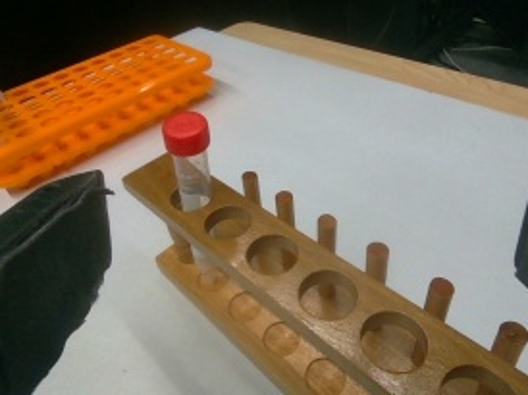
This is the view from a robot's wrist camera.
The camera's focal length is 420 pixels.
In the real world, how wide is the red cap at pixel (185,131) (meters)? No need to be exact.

0.02 m

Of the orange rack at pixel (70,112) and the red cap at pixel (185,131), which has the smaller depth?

The red cap

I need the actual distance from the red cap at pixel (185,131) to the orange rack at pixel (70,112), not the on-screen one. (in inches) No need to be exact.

10 in

